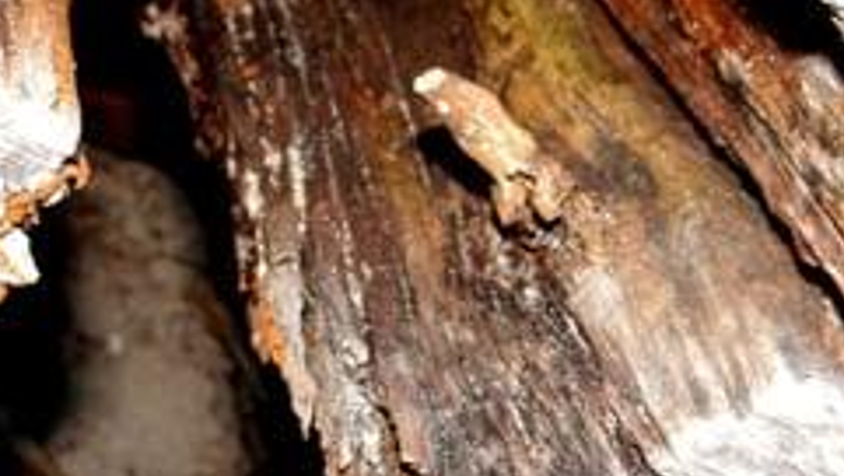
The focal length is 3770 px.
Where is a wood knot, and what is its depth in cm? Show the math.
Position in the image: (499, 152)
Endpoints: (432, 71), (555, 225)
Span in pixels = √((555 − 432)² + (225 − 71)²) = 197 px
True span ≈ 4.1 cm
Depth = focal length × true span ÷ span in pixels = 3770 × 4.1 ÷ 197 = 78.5 cm
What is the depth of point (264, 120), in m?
0.844
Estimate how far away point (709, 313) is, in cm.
77.6
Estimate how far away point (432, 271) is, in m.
0.808
